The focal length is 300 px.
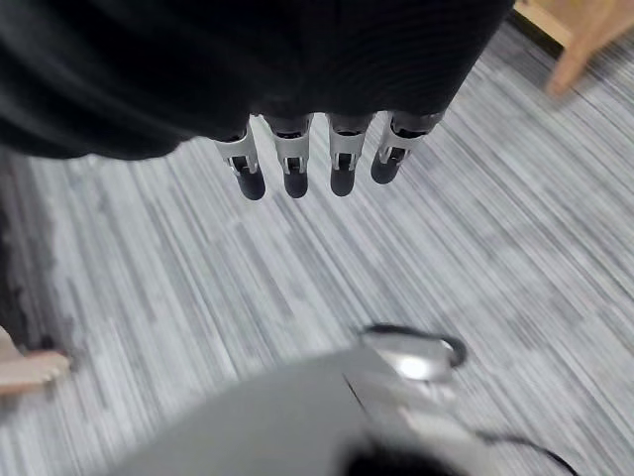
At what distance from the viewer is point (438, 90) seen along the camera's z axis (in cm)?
8.1

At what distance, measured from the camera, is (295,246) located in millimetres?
667

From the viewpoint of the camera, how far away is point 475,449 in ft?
0.835

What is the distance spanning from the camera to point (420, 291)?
58.5cm

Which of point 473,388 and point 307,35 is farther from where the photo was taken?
point 473,388

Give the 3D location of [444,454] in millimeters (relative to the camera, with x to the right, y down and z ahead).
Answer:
(106, 160, 233)

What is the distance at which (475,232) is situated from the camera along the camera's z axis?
23.36 inches

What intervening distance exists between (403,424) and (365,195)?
0.479 meters

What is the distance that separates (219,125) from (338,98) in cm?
3.1

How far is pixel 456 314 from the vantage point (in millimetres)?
559

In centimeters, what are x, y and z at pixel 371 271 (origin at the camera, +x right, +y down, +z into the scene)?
(13.0, 4.4, 61.6)

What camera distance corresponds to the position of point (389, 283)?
1.974 ft

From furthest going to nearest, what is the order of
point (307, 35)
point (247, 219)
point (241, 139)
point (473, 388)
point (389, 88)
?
point (247, 219), point (473, 388), point (241, 139), point (389, 88), point (307, 35)

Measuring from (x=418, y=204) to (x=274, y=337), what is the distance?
0.409 m

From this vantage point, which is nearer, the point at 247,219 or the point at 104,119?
the point at 104,119

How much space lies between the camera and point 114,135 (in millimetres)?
66

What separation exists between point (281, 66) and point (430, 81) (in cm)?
3.9

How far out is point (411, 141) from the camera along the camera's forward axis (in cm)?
12.8

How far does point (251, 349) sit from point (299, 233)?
0.886 ft

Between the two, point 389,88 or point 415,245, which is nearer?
point 389,88

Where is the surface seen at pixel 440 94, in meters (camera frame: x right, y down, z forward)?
(0.037, -0.044, 0.085)

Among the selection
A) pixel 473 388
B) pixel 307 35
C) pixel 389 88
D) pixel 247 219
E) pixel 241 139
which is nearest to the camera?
pixel 307 35

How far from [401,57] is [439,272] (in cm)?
58.1
